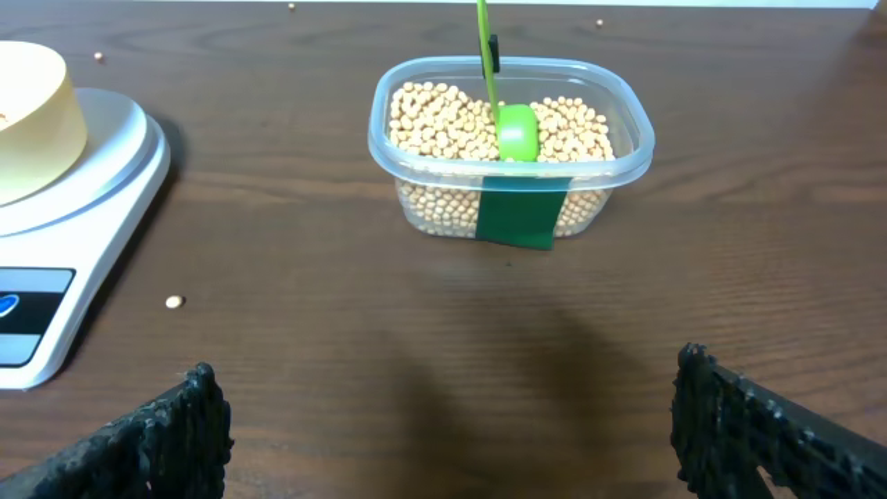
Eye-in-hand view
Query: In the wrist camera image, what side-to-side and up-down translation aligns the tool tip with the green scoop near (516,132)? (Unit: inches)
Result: Move the gripper 1.8 in to the right and 0.8 in up.
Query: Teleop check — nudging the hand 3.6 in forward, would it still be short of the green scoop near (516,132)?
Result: Yes
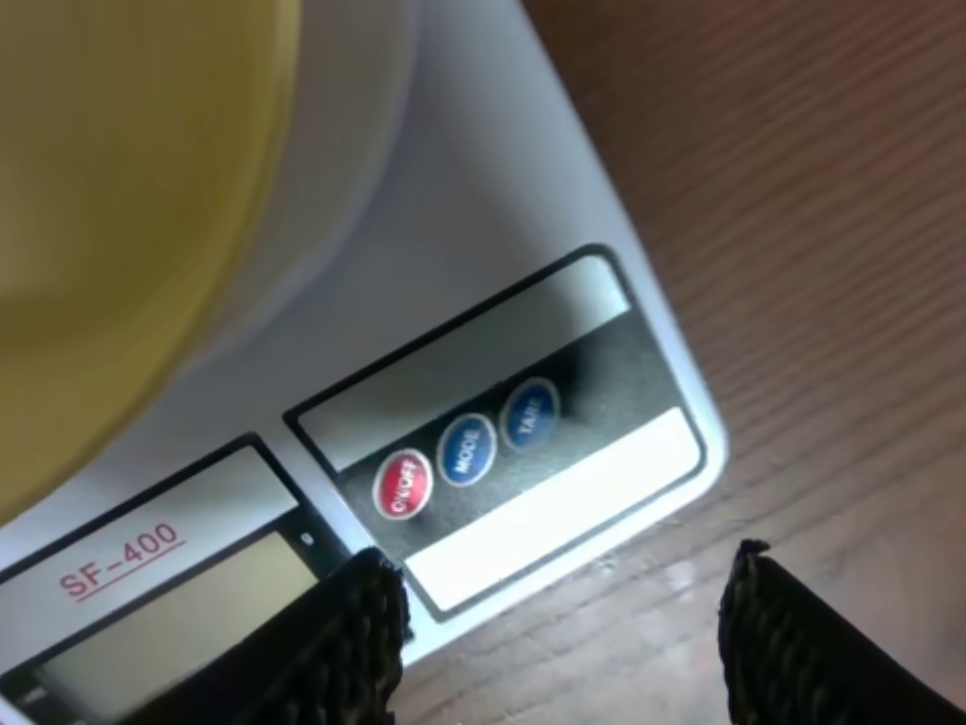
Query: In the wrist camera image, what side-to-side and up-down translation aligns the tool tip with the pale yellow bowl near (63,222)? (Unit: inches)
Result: Move the gripper 2.7 in to the left and 2.0 in up.
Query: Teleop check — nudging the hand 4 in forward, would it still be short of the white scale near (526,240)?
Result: No
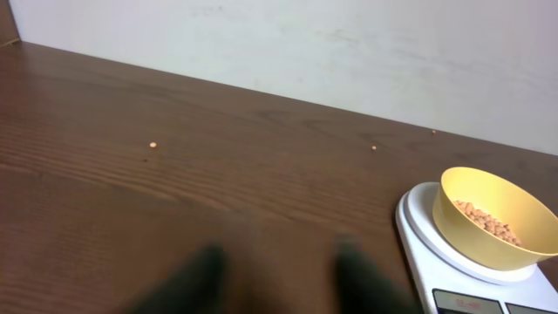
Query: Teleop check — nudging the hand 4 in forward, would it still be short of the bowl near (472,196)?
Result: Yes
